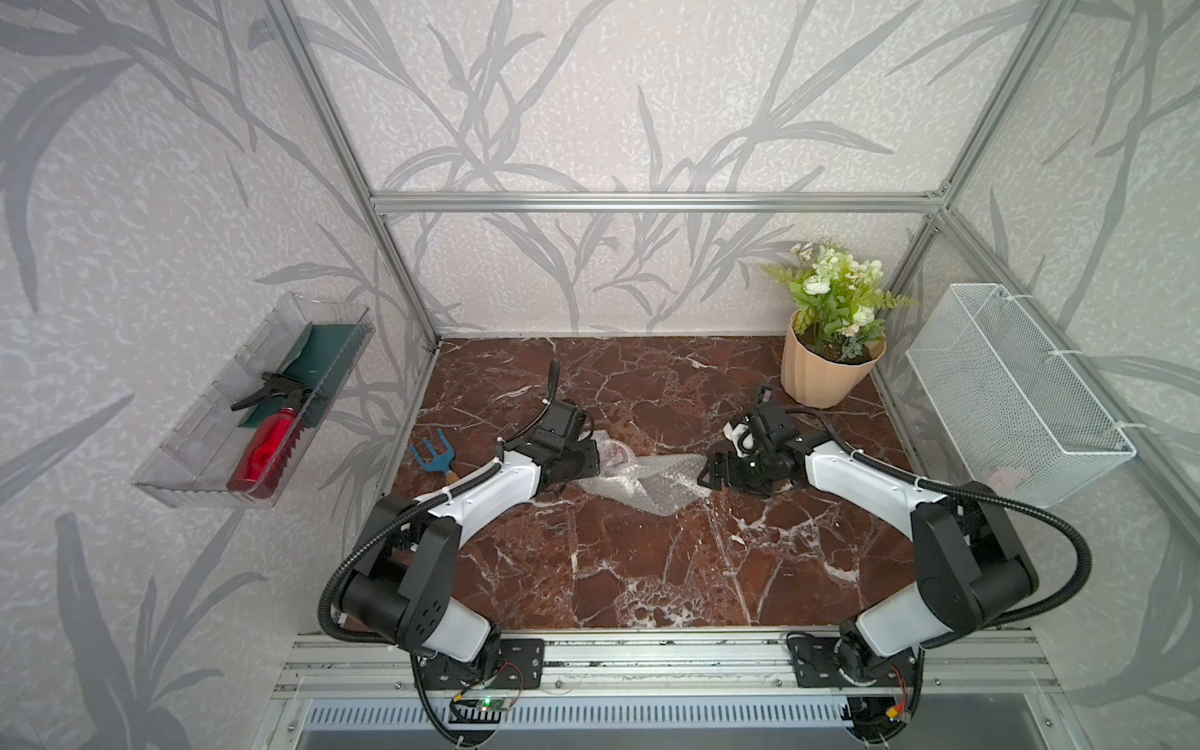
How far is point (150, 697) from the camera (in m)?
0.55
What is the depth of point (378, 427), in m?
1.03
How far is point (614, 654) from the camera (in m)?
0.77
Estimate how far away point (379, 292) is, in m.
1.04
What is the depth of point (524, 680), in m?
0.73
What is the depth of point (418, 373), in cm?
121.1
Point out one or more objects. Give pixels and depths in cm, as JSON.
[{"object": "white mug red interior", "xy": [615, 455], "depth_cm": 91.8}, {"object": "white wire mesh basket", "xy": [1037, 437], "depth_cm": 62.4}, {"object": "red spray bottle", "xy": [270, 444], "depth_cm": 60.7}, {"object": "green trowel", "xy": [312, 374], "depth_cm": 72.9}, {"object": "potted plant terracotta pot", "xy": [834, 334], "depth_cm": 103.5}]
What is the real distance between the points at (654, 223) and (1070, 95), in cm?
71.1
